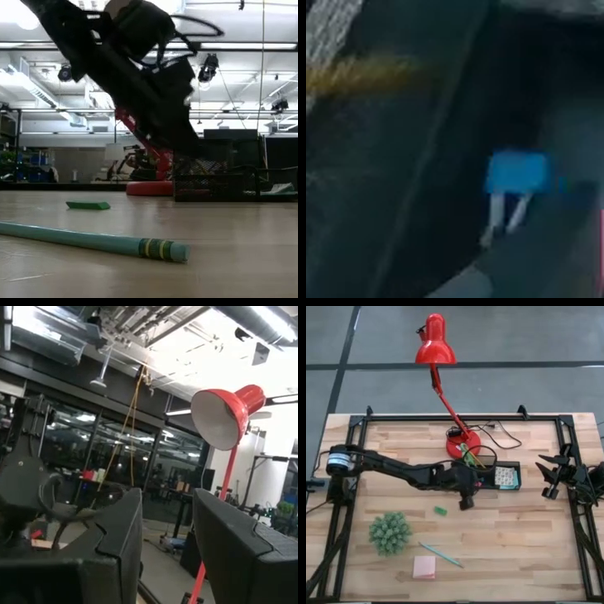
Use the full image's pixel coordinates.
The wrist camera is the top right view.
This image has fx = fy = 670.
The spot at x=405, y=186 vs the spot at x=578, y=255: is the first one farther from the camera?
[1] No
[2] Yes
[2]
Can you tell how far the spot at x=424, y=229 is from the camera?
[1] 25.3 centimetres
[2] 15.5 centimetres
[2]
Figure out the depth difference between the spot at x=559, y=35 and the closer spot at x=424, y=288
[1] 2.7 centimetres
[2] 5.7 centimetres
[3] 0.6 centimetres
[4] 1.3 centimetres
[1]
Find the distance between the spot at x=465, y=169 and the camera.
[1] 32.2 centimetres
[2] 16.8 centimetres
[2]
